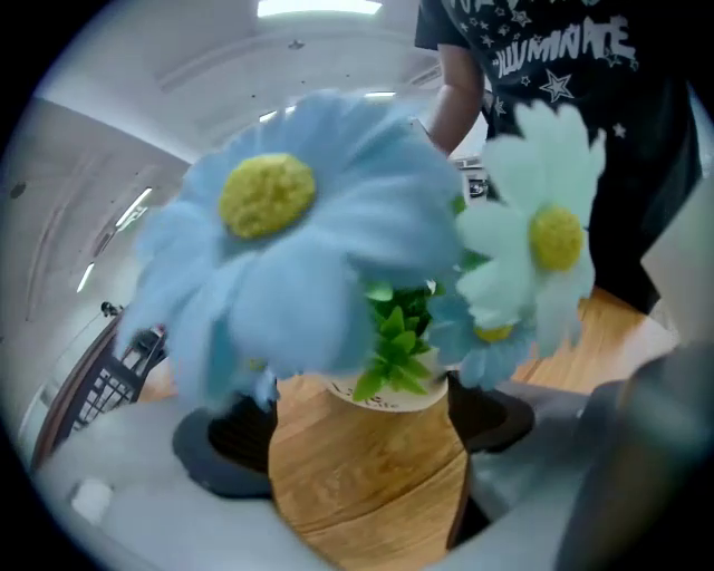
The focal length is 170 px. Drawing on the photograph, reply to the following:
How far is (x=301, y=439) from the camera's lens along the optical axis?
12.0cm

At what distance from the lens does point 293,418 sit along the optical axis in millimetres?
139

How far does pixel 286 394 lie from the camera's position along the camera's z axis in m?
0.16
